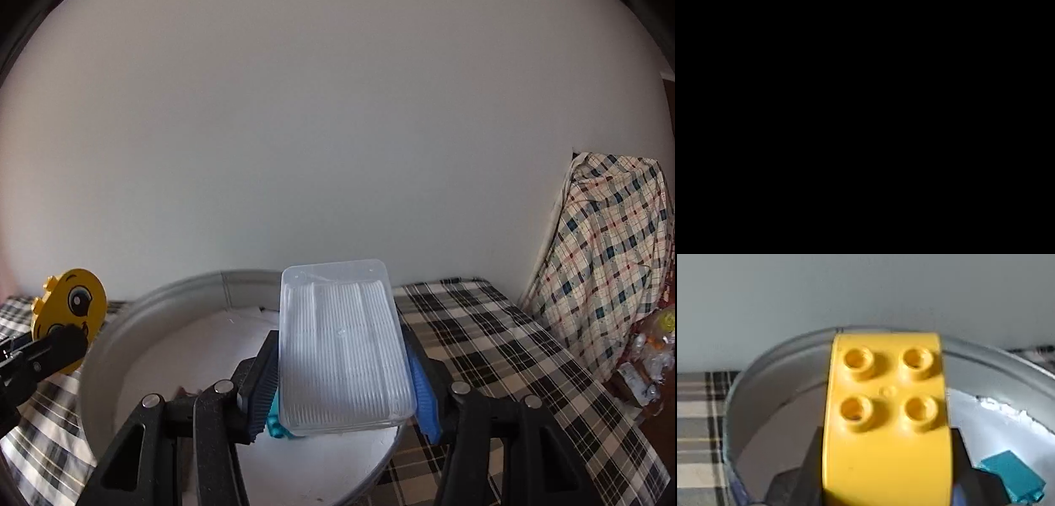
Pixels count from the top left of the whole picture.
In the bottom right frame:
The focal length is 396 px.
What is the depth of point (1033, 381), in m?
0.333
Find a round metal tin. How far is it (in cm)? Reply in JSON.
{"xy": [770, 378], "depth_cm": 27.7}
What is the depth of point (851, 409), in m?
0.100
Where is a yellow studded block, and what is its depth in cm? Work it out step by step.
Location: (886, 436)
Endpoints: (823, 430), (951, 430)
Apparent size = 951 − 823 = 128 px
Physical size ≈ 3.2 cm
Distance from the camera = focal length × physical size ÷ apparent size = 396 × 3.2 ÷ 128 = 9.9 cm
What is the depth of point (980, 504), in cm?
8.2
